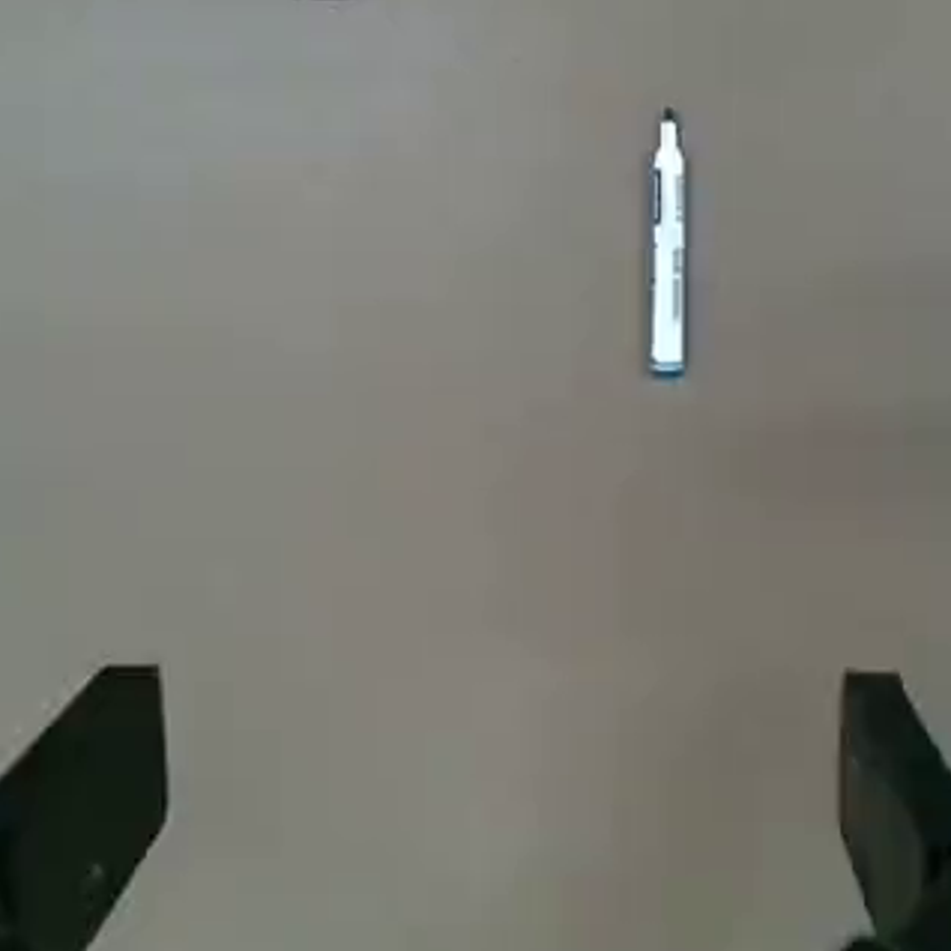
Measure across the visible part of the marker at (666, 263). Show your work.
Physical span ≈ 13.8 cm
Edges: (666, 109), (666, 378)
Span in pixels = 378 - 109 = 269 px
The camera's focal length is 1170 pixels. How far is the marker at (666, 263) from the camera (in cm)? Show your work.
Depth = focal length × physical span / span in pixels = 1170 × 13.8 / 269 = 60.0 cm
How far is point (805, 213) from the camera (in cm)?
59.3
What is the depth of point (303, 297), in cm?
61.2
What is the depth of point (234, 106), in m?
0.602
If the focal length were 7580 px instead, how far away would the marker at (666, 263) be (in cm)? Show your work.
Depth = focal length × physical span / span in pixels = 7580 × 13.8 / 269 = 388.9 cm
